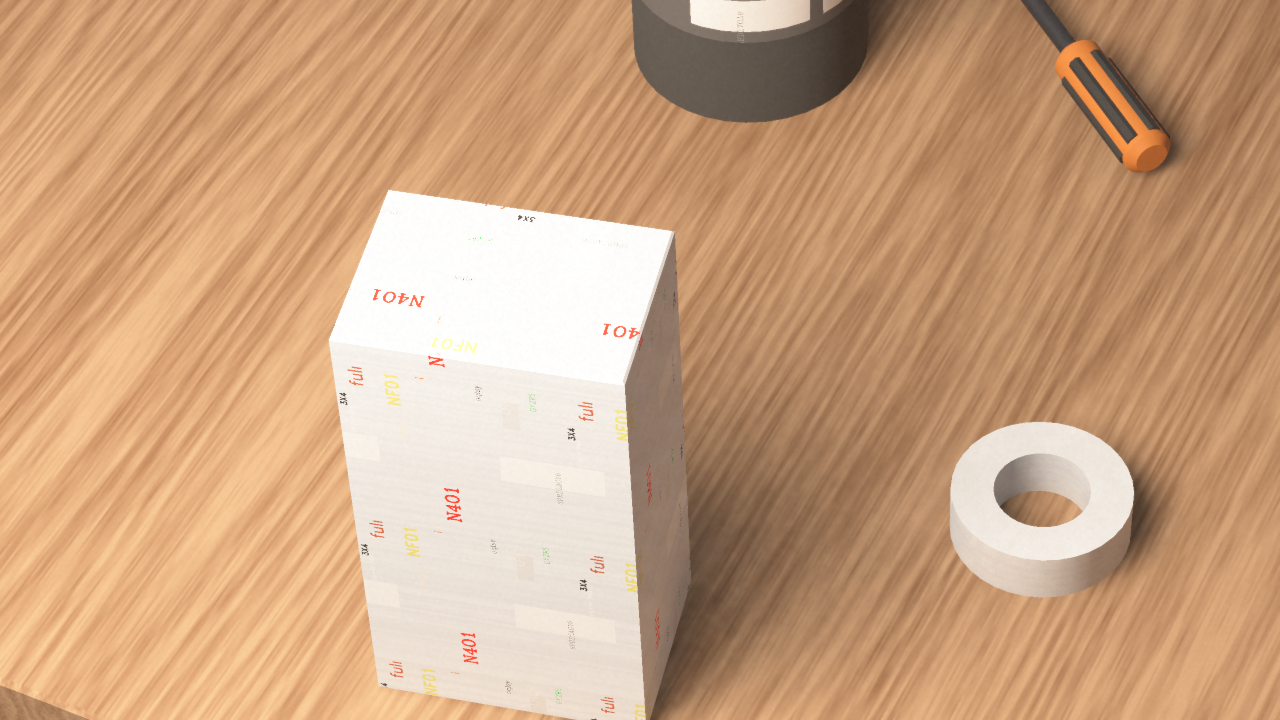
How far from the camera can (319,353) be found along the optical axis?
4.466 feet

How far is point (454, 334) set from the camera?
3.730ft

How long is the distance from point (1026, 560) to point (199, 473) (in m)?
0.284

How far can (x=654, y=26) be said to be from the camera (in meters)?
1.419

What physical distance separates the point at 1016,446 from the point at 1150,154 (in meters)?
0.155

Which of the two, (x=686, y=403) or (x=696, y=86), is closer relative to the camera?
(x=686, y=403)

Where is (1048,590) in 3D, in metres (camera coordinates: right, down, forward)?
(0.134, 0.075, 1.272)

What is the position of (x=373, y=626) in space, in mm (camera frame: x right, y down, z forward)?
(-85, 85, 1236)

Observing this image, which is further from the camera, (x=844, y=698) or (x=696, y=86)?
(x=696, y=86)

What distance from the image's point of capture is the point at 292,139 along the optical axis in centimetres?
143.5

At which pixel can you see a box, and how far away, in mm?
(516, 455), 1157 mm

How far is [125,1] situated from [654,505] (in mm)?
399

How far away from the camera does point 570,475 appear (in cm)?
115.7

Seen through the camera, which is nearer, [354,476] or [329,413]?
[354,476]

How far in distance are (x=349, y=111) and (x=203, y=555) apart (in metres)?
0.216

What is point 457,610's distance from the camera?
4.001ft

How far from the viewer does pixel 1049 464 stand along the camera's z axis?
129.5 cm

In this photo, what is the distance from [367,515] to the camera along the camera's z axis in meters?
1.195
